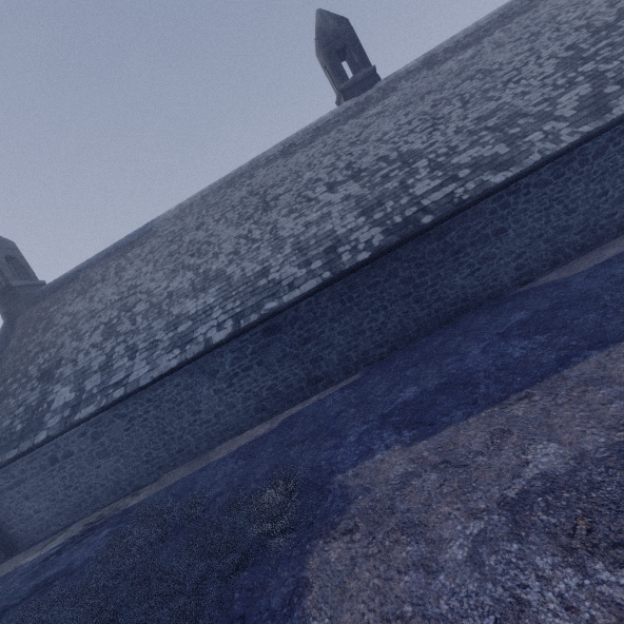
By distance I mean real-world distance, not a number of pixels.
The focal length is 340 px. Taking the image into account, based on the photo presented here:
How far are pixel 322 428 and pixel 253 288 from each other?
4866 mm

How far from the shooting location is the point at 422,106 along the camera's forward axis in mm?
12814

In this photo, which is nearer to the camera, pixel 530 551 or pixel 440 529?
pixel 530 551

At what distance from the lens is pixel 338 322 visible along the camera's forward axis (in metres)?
9.93

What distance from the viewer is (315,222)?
1118cm

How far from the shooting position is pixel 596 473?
3586 millimetres

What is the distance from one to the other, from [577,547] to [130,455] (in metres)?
11.6

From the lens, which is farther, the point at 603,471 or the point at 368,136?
the point at 368,136

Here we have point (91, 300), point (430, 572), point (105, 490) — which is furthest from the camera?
point (91, 300)

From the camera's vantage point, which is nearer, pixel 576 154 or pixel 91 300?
pixel 576 154

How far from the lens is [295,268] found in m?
10.4

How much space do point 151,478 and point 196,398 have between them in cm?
314

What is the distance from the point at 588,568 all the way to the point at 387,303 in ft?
24.1

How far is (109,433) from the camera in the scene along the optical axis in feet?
35.2

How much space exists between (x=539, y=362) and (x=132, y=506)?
433 inches

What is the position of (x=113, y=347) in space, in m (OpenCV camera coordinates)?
(-6.95, 1.23, 11.83)

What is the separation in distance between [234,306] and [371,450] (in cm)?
626

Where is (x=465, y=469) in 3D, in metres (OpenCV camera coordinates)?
(2.08, 2.13, 4.57)

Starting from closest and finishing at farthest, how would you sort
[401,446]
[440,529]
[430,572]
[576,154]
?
[430,572]
[440,529]
[401,446]
[576,154]

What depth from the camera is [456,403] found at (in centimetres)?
608

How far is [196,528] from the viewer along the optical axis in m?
5.55

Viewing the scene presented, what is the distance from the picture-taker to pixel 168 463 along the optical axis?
10.8m

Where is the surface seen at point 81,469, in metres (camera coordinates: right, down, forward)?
(-7.44, 5.08, 10.95)
